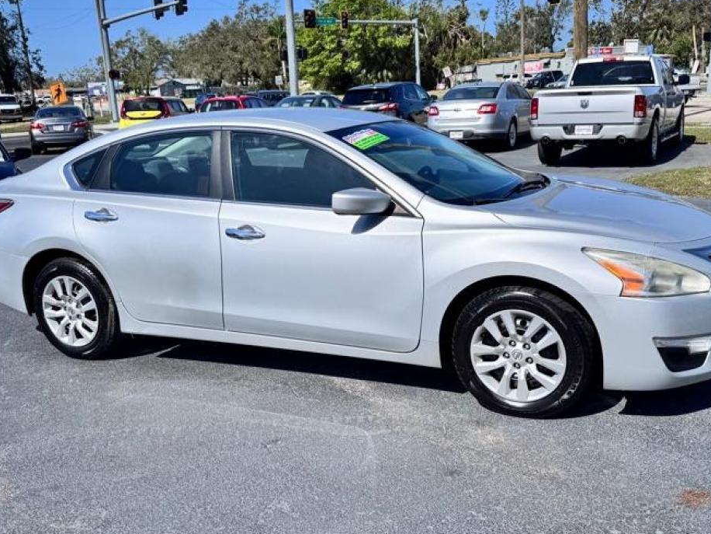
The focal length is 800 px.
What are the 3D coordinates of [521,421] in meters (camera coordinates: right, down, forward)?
(0.86, 0.80, 4.13)

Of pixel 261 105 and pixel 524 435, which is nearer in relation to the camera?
pixel 524 435

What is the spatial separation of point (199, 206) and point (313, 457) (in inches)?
67.8

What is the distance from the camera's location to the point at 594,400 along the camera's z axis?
4347mm

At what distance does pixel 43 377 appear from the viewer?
5.14 metres

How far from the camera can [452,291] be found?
4109mm

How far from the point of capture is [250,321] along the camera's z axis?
15.3 ft

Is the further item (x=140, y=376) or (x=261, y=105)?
(x=261, y=105)

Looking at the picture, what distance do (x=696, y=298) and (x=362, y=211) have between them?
1684mm

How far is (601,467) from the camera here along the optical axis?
3637 mm

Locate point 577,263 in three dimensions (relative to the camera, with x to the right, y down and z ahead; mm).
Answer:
(1076, -18, 3872)

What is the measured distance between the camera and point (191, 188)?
16.0ft

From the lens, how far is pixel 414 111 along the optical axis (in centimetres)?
2177

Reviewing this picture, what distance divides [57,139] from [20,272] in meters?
22.0

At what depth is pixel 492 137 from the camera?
17613 mm

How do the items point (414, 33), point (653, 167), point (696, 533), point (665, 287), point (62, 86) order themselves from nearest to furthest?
point (696, 533)
point (665, 287)
point (653, 167)
point (62, 86)
point (414, 33)

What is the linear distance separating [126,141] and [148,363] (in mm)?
1454

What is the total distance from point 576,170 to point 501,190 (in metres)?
10.0

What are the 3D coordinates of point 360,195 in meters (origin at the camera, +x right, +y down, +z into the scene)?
(0.03, -0.37, 4.18)

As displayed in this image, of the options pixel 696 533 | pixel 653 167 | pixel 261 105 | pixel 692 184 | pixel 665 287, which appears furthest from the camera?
pixel 261 105

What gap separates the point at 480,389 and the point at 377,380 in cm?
80

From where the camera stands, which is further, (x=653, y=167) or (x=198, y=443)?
(x=653, y=167)

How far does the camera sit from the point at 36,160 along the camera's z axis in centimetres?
2385
